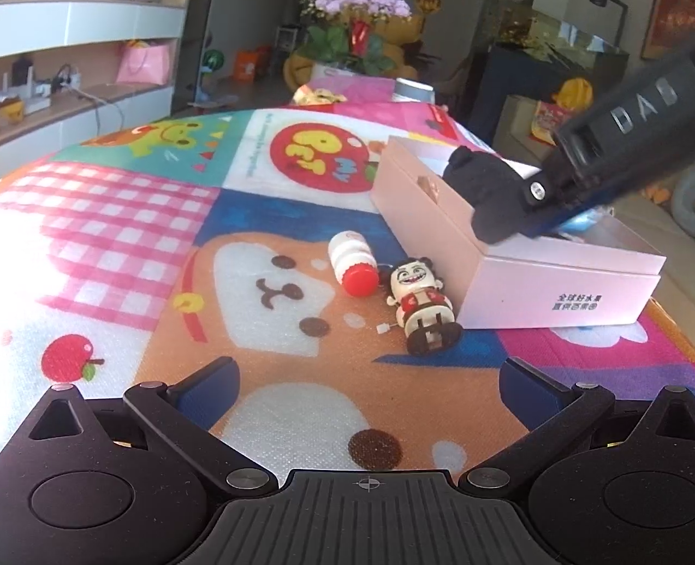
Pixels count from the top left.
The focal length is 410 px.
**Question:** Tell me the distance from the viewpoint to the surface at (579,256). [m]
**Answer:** 0.232 m

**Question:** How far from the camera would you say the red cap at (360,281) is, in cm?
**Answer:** 23.7 cm

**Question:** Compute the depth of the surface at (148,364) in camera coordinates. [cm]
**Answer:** 16.8 cm

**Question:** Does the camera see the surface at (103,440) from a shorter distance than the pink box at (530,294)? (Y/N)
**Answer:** Y

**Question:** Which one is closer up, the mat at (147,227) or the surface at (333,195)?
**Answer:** the mat at (147,227)

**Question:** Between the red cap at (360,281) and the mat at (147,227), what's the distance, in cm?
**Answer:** 15.2 cm

